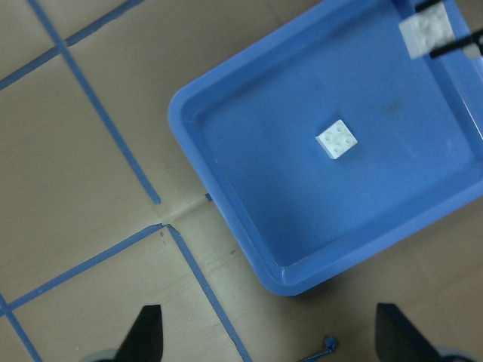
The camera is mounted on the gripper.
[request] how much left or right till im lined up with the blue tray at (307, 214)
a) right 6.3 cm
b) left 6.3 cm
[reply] a) right 6.3 cm
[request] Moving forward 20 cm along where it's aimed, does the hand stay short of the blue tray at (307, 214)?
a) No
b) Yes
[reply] b) Yes
